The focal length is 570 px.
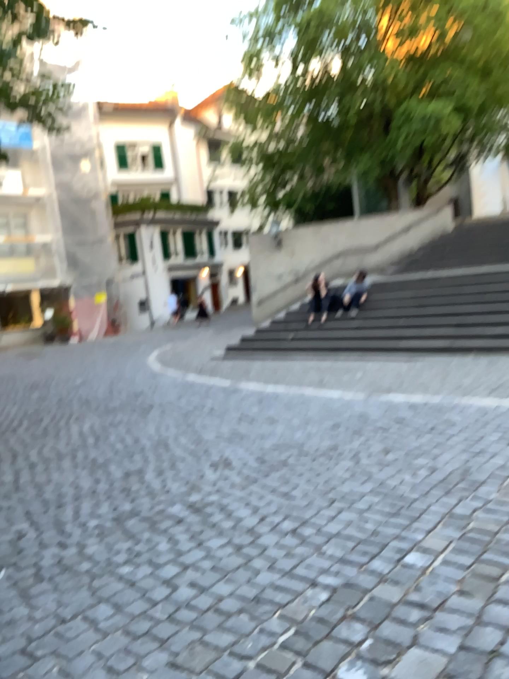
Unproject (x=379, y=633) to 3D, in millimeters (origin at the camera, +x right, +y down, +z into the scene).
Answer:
(482, 1157, 2180)

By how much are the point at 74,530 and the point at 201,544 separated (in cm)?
95

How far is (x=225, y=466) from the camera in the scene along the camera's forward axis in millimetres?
4484

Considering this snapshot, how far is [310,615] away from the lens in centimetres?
235

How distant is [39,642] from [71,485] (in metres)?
2.16

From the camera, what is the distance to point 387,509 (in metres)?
3.33

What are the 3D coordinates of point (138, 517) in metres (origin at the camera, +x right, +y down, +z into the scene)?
(-0.74, 1.19, 3.64)

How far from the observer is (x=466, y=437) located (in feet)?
15.2

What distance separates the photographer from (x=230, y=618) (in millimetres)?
2396

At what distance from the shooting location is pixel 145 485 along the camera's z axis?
14.0 feet

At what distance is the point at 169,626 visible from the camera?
7.86ft

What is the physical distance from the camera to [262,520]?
3.35m

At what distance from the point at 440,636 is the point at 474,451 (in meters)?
2.37

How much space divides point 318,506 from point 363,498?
0.96 feet

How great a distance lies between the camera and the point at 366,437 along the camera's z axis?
4.91 meters

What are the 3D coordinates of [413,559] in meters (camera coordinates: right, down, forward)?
(0.77, 1.09, 2.73)
